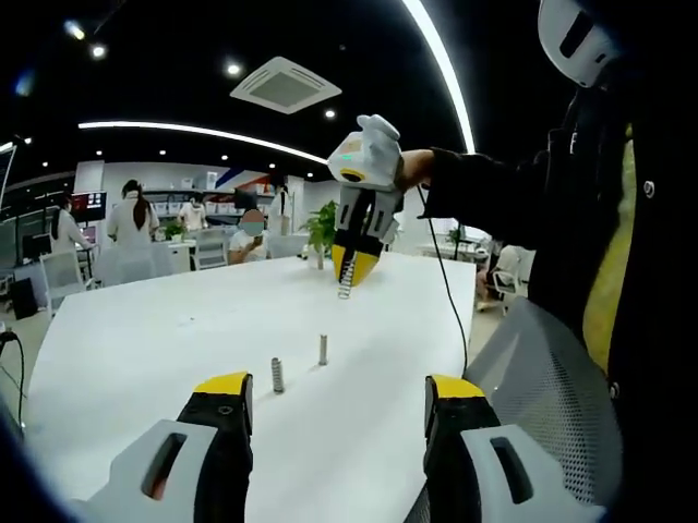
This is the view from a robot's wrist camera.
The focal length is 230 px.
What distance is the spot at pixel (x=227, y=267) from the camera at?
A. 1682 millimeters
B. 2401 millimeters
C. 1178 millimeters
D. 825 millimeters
C
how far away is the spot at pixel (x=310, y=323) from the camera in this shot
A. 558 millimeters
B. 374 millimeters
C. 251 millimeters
A
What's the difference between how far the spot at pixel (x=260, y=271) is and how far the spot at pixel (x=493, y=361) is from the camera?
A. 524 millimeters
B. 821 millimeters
B
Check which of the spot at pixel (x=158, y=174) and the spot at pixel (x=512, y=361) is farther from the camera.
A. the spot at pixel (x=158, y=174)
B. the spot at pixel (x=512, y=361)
A
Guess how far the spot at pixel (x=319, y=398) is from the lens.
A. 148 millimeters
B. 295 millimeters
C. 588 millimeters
B
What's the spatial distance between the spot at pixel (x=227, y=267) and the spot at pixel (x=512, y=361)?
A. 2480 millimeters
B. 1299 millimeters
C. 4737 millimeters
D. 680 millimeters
B
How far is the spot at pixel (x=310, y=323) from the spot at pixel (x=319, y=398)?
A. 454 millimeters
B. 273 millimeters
B
